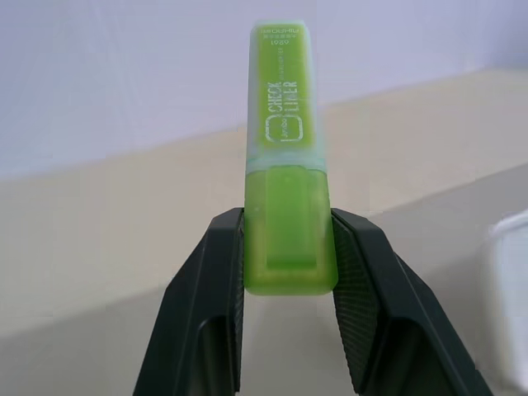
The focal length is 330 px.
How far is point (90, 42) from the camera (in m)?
0.386
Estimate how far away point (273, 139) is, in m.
0.102
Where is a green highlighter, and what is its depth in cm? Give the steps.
Pixel: (285, 165)
Edges: (246, 159), (324, 158)
Size in the image = sqrt((324 - 246)^2 + (159 - 158)^2) = 78 px
Actual size: about 2.4 cm
Depth = focal length * actual size / size in the image = 330 * 2.4 / 78 = 10.2 cm
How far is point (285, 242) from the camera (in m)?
0.085
